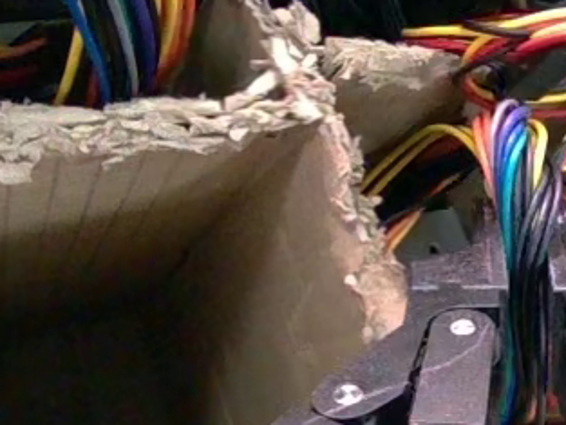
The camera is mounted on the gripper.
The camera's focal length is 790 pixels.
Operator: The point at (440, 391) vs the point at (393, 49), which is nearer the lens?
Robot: The point at (440, 391)
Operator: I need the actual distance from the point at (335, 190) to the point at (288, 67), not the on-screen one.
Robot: 3 cm
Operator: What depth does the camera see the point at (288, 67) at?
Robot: 16 cm
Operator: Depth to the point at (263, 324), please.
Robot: 21 cm
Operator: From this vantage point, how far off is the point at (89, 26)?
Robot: 14 cm
